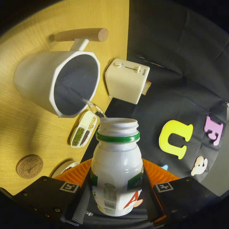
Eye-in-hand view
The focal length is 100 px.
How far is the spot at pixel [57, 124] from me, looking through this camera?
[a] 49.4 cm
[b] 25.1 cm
[b] 25.1 cm
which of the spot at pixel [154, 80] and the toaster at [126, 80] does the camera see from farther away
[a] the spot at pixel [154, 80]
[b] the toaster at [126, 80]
[a] the spot at pixel [154, 80]
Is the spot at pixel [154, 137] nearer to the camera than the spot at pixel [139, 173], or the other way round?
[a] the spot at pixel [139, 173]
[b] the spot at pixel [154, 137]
[a] the spot at pixel [139, 173]
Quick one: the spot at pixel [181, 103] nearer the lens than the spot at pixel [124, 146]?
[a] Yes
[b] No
[b] No
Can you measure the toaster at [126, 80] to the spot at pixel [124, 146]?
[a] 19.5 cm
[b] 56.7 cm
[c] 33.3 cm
[c] 33.3 cm
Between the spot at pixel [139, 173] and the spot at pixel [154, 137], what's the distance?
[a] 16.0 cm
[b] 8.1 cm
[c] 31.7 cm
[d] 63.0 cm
[d] 63.0 cm
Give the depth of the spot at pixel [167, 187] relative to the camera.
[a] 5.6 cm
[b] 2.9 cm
[a] 5.6 cm
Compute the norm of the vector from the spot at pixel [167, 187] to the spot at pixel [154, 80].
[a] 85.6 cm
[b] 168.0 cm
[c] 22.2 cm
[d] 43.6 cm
[a] 85.6 cm
